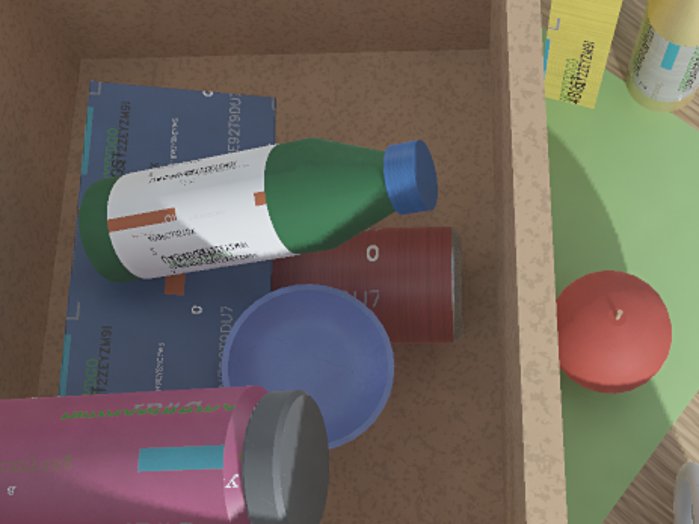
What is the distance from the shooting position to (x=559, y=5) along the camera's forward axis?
0.511 m

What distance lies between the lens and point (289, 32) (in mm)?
614

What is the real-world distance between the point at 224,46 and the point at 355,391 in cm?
27.5

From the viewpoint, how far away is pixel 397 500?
1.780 ft

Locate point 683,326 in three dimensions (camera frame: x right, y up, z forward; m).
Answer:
(0.198, -0.039, 0.555)

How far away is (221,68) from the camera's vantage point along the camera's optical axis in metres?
0.642

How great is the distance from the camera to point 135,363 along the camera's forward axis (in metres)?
0.464

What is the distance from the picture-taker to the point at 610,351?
49.7 cm

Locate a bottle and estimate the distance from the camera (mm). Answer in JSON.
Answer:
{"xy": [684, 21], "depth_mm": 505}

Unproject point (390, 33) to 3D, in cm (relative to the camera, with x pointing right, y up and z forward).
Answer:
(2.6, 14.6, 61.1)

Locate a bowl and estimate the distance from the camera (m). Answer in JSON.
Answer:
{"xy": [314, 355], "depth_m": 0.473}

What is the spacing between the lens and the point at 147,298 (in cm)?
47.5

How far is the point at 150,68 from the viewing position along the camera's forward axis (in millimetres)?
648
